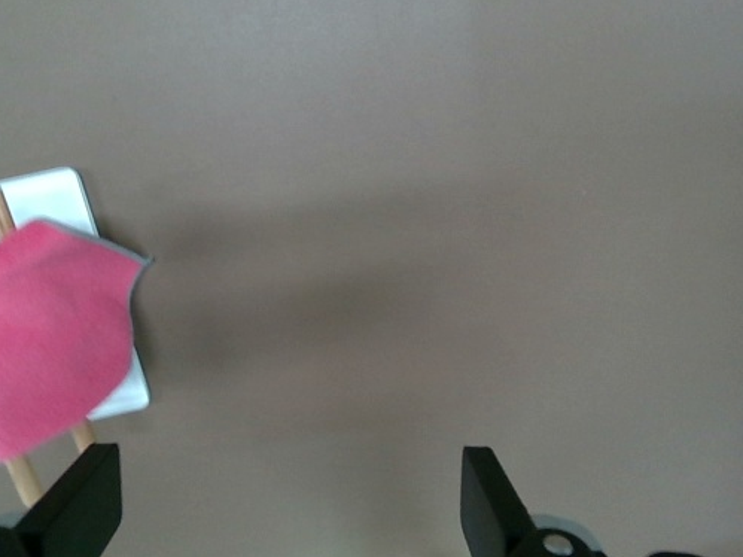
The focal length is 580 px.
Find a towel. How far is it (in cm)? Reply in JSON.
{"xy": [30, 332], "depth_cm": 43.6}
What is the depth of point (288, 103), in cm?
50.7
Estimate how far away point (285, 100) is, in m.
0.506
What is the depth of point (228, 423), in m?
0.581
